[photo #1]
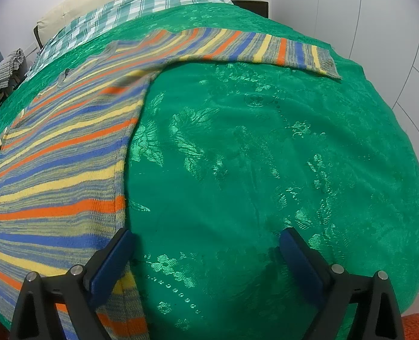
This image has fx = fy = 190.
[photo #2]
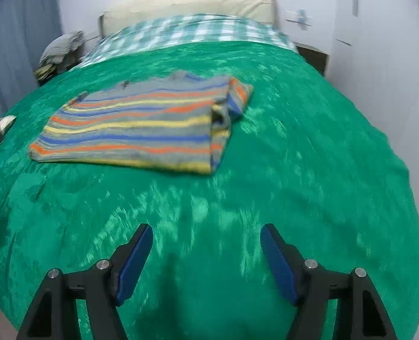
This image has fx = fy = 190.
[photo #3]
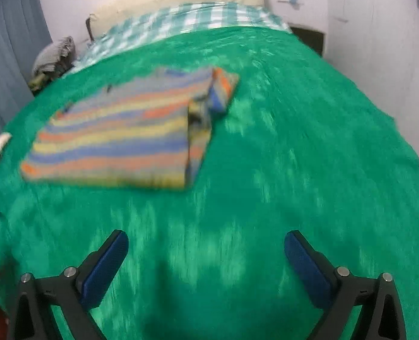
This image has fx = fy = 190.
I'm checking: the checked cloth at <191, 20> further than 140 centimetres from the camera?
No.

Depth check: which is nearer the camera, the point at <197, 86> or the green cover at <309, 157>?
It's the green cover at <309, 157>.

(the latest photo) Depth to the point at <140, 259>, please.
Estimated at 13.2 centimetres.

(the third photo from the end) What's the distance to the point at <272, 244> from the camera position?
Maybe 9.3 centimetres.

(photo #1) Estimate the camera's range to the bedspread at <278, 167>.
Somewhere near 11.5 centimetres.

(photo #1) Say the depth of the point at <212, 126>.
13.9 centimetres.

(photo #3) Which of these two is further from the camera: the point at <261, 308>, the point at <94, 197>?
That would be the point at <94, 197>.

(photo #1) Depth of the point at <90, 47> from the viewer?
42.2 centimetres.

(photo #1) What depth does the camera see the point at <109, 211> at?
Estimated at 10.6 centimetres.

